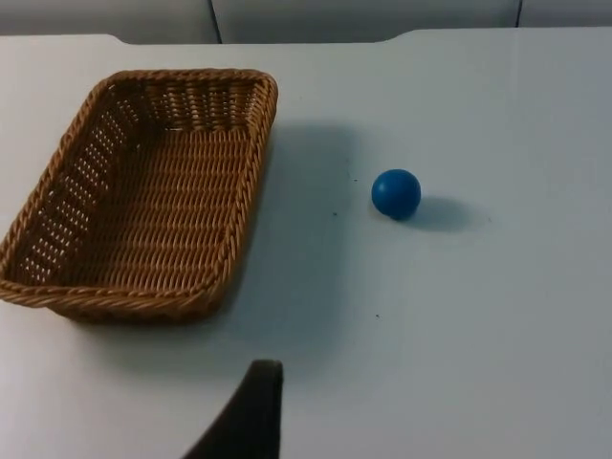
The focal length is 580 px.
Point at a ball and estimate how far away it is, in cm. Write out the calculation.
Location: (396, 193)
Edge pixels: (373, 182), (418, 204)
Apparent size = √((418 - 373)² + (204 - 182)²) = 50 px
Physical size ≈ 4.3 cm
Distance = focal length × physical size / apparent size = 580 × 4.3 / 50 = 49.9 cm
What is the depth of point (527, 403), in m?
0.40
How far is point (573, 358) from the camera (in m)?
0.41
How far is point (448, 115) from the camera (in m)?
0.61
